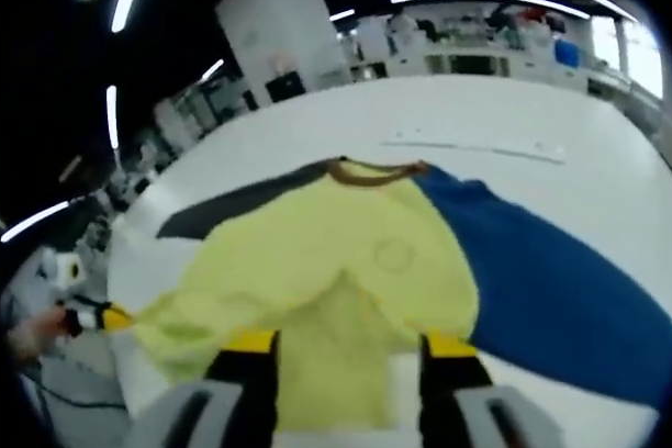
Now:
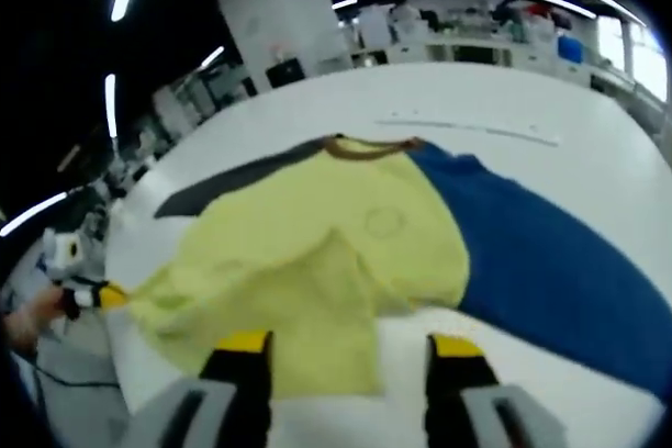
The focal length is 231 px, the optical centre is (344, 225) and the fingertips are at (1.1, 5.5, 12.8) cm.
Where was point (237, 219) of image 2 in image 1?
[243, 246]
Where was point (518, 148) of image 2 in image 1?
[524, 169]
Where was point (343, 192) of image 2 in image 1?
[350, 222]
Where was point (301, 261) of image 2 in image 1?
[310, 295]
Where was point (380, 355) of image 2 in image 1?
[390, 392]
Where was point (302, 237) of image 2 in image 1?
[311, 270]
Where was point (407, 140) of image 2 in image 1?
[413, 163]
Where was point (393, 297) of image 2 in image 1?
[404, 334]
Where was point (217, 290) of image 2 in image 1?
[224, 321]
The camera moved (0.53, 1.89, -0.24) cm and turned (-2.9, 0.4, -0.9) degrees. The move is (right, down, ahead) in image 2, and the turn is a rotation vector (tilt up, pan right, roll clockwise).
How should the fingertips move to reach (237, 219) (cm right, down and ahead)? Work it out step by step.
Match in image 1: (243, 246)
Lens distortion: too large to triangulate
Depth ~ 26.1 cm
Right of the camera ~ -13.1 cm
Down from the camera ~ -0.8 cm
From the fingertips = (right, down, depth) - fingertips = (-13.1, -0.8, 26.1) - (1.1, 5.5, 12.8) = (-14.2, -6.3, 13.3) cm
Would the fingertips close on that exact spot? no
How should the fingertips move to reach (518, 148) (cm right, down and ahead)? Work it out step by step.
Match in image 1: (524, 169)
Lens distortion: too large to triangulate
Depth ~ 21.4 cm
Right of the camera ~ 21.6 cm
Down from the camera ~ -9.6 cm
From the fingertips = (right, down, depth) - fingertips = (21.6, -9.6, 21.4) - (1.1, 5.5, 12.8) = (20.5, -15.1, 8.6) cm
Would the fingertips close on that exact spot? no
